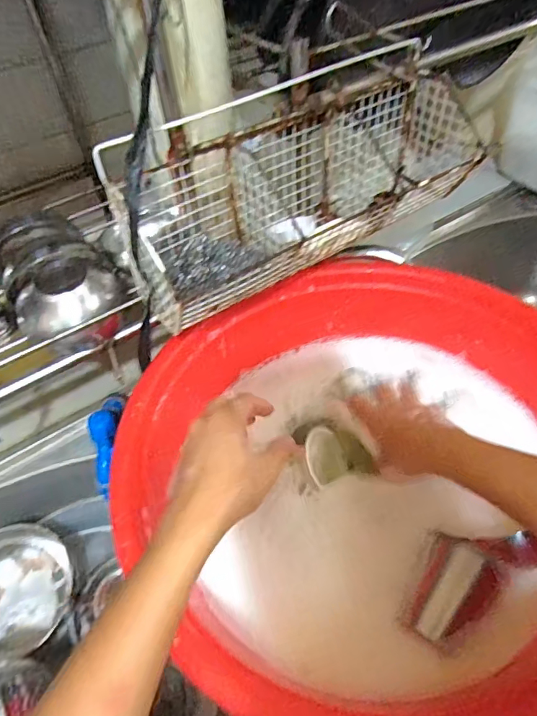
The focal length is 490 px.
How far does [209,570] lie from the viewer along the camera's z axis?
0.43 metres

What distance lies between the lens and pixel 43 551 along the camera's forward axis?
2.012 feet

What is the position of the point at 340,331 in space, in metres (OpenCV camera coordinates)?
(0.089, -0.033, 0.603)

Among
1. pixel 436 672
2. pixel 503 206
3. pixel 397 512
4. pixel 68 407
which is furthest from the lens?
pixel 503 206

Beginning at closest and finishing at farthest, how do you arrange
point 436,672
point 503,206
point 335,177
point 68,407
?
point 436,672 < point 335,177 < point 68,407 < point 503,206

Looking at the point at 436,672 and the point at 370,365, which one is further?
the point at 370,365

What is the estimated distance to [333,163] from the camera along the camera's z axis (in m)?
0.53

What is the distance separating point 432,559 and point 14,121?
0.80m

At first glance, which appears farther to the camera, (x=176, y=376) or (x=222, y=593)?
(x=176, y=376)

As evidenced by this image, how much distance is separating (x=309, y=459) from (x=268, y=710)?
0.760 feet

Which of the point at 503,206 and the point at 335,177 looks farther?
the point at 503,206

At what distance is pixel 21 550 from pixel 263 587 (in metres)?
0.34

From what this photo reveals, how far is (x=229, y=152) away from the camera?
44.9 centimetres

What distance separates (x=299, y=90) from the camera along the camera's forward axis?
46.7 centimetres

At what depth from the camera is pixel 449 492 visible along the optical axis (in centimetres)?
47.3

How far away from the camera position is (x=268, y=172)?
494 millimetres

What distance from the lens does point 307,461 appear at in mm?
495

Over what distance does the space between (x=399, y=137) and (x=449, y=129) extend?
6.9 centimetres

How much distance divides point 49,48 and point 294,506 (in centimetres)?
69.4

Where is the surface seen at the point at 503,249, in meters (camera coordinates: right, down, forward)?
(0.452, -0.208, 0.933)

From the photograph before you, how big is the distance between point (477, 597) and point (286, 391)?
0.28 meters

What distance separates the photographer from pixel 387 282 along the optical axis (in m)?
0.57

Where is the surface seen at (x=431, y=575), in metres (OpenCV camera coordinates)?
(0.140, 0.187, 0.418)
